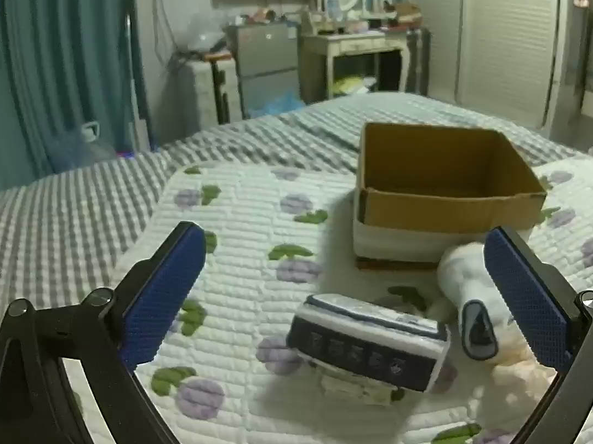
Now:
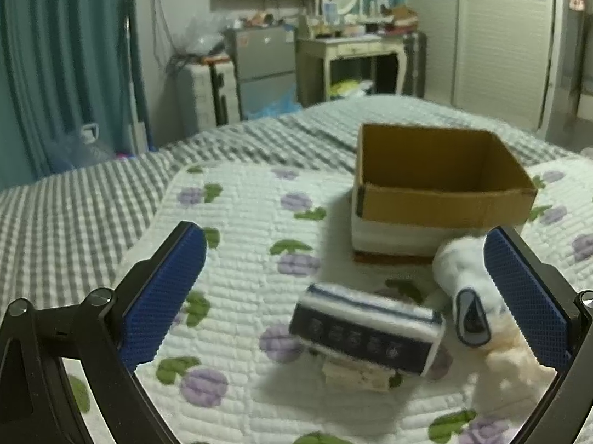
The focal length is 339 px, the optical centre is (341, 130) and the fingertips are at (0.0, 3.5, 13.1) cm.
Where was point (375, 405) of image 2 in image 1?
[376, 420]
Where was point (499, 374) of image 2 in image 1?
[505, 387]
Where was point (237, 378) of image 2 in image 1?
[234, 389]
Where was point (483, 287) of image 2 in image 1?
[491, 297]
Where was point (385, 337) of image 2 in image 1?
[387, 352]
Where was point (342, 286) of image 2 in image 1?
[342, 297]
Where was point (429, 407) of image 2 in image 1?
[432, 421]
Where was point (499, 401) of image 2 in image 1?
[504, 415]
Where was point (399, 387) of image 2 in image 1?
[402, 401]
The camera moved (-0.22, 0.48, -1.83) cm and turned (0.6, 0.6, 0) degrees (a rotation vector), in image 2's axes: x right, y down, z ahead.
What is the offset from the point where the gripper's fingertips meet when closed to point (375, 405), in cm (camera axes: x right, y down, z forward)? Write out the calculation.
In image 1: (376, 420)
Lens distortion: too large to triangulate
Depth by eye ~ 21.7 cm
Right of the camera ~ 2.9 cm
Down from the camera ~ 23.5 cm
Offset = (right, down, depth) - fingertips = (2.9, 23.5, 21.7) - (0.0, 3.5, 13.1) = (2.9, 20.0, 8.6) cm
Would the fingertips close on that exact spot? no
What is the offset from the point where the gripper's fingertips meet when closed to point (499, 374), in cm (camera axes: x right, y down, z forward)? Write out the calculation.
In image 1: (505, 387)
Lens distortion: too large to triangulate
Depth by eye ~ 22.3 cm
Right of the camera ~ 14.4 cm
Down from the camera ~ 22.1 cm
Offset = (right, down, depth) - fingertips = (14.4, 22.1, 22.3) - (0.0, 3.5, 13.1) = (14.4, 18.6, 9.2) cm
Would the fingertips close on that exact spot? no
